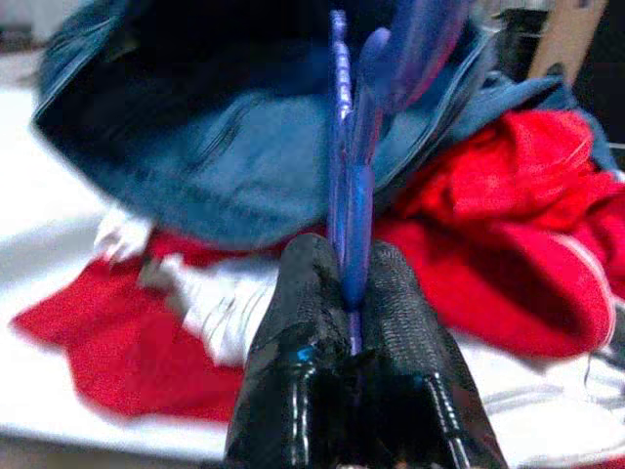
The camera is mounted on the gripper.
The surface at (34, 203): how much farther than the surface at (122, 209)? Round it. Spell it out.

thirteen centimetres

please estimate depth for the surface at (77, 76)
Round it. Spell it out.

twenty-five centimetres

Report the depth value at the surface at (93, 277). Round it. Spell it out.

thirty-one centimetres

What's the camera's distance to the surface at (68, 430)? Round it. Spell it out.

twenty-one centimetres

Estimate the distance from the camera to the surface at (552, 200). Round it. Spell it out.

twenty-one centimetres

